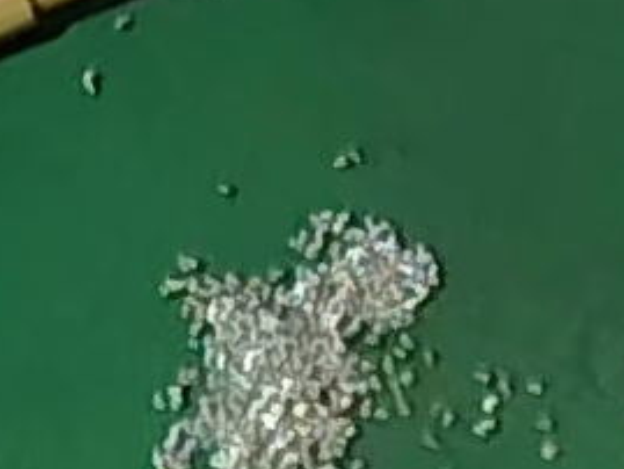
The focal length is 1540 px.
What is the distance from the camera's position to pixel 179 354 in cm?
25.1

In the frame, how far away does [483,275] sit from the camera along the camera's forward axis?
25.9 cm

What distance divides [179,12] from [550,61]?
0.066m

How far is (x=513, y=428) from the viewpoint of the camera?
25.0 cm

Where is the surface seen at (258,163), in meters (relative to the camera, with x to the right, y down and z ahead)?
(-0.009, -0.012, 0.265)

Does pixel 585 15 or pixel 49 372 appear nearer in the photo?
pixel 49 372

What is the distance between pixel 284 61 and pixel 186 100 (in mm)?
19

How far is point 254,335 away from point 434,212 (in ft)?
0.124

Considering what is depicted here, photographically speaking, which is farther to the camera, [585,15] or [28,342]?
[585,15]

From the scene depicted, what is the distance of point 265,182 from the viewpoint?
0.263 meters

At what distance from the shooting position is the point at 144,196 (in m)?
0.262

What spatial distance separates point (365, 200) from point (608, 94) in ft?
0.156

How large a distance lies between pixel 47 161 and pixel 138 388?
44 mm

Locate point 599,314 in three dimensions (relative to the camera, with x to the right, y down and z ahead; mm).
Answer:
(46, 13, 257)

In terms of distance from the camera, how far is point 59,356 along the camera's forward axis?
0.251 metres

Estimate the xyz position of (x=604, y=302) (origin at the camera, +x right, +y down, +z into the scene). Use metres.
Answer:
(0.047, 0.011, 0.258)

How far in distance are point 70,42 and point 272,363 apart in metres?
0.069

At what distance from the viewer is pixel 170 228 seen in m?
0.260

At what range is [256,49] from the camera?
0.272 m

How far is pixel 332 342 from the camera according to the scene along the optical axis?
25.2 centimetres
